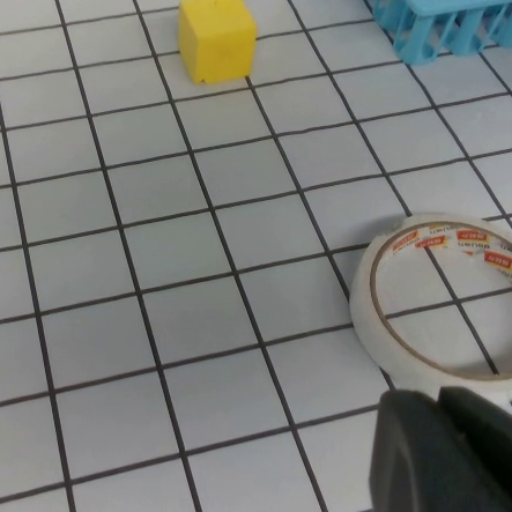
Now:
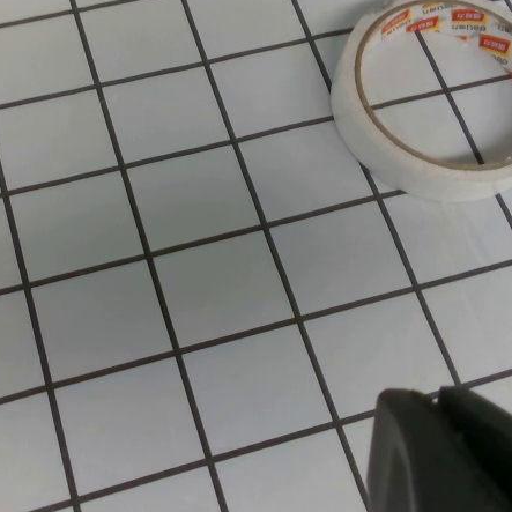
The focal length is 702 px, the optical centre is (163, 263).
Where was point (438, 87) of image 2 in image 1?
[449, 298]
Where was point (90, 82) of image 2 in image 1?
[132, 290]
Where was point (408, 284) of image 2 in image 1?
hidden
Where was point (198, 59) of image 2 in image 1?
[228, 270]
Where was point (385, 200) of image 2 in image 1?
hidden
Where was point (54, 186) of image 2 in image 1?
[96, 385]
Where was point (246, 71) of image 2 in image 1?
[272, 280]
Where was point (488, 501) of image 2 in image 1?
on the gripper
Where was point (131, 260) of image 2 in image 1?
[165, 459]
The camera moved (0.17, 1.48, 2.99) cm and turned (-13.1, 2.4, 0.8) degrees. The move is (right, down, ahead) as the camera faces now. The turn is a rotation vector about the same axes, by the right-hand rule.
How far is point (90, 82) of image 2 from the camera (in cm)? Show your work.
In image 1: (132, 290)
Lens distortion: small
Without the rotation = (132, 290) rotated by (13.1, -2.4, -0.8) degrees = (101, 128)
Parallax in y = 128 − 82 = 46 px
Pixels from centre = 128 − 263 = -135 px
Depth = (focal length × move down − pixels from centre × move ahead) / parallax = (702 × 1.48 − (-135) × 2.99) / 46 = (1038.96 − (-403.65)) / 46 = 1442.61 / 46 = 31.4 cm
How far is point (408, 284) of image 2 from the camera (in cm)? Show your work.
In image 1: hidden, so can't triangulate
Estimated depth ≈ 29.1 cm
